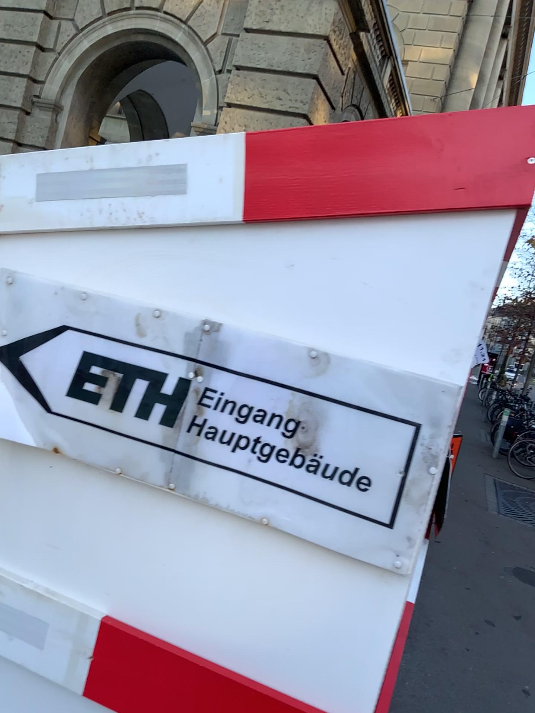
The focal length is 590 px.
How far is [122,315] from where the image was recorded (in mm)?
1002

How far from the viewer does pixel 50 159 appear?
3.55 ft

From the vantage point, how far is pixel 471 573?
472cm

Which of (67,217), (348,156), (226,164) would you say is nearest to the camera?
(348,156)

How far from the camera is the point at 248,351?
947mm

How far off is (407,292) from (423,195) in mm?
149

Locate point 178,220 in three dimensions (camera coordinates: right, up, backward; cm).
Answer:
(-15, 22, -101)

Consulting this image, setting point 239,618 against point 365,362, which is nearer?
point 365,362

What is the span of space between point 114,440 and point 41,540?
0.89 ft

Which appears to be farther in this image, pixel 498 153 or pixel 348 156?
pixel 348 156

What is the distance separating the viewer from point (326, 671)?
95cm

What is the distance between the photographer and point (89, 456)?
3.42ft

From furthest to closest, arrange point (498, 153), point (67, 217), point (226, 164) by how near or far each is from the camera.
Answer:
1. point (67, 217)
2. point (226, 164)
3. point (498, 153)

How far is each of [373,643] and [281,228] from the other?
2.23ft

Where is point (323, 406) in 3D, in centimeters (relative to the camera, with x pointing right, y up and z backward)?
(9, -9, -92)

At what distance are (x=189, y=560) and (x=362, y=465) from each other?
36 cm

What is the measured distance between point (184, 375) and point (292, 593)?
40cm

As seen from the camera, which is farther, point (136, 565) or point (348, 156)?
point (136, 565)

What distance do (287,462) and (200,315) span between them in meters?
0.28

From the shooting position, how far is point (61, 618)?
108 centimetres

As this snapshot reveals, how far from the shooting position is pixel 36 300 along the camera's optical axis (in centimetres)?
109

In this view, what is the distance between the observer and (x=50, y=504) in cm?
110

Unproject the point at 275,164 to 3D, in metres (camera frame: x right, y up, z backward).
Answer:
(0.02, 0.30, -0.96)
